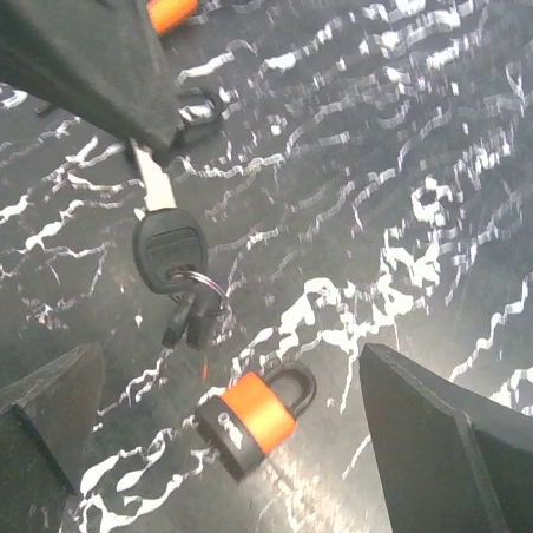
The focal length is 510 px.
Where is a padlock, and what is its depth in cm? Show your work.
Position in the image: (245, 421)
Edges: (239, 380), (282, 440)
Size in the image = sqrt((282 - 239)**2 + (440 - 380)**2) = 74 px
True size ~ 4.2 cm
Depth = focal length * true size / size in the image = 510 * 4.2 / 74 = 28.9 cm
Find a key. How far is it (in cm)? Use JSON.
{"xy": [169, 238], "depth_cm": 14.1}
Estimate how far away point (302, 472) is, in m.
0.294
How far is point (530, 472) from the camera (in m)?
0.063
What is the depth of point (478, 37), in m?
0.487
